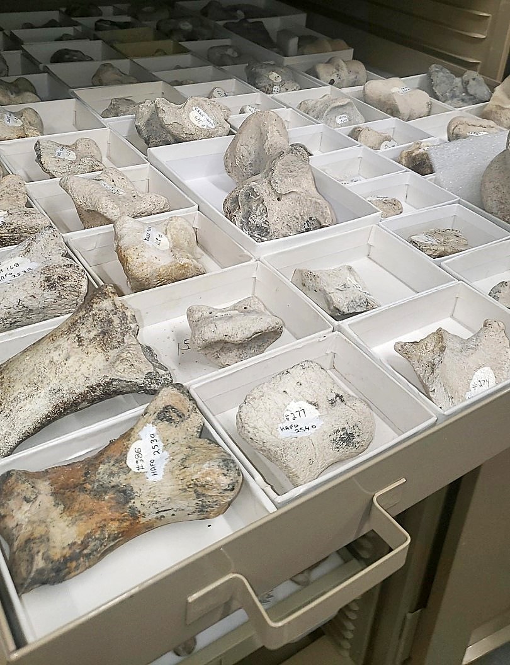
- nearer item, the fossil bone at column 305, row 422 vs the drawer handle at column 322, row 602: The drawer handle
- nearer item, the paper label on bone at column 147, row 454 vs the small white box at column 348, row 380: The paper label on bone
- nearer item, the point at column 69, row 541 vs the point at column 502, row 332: The point at column 69, row 541
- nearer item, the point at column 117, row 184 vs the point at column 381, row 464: The point at column 381, row 464
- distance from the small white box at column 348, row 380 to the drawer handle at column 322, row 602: 14.4cm
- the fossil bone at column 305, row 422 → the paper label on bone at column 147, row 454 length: 7.7cm
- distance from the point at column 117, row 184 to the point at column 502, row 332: 24.8cm
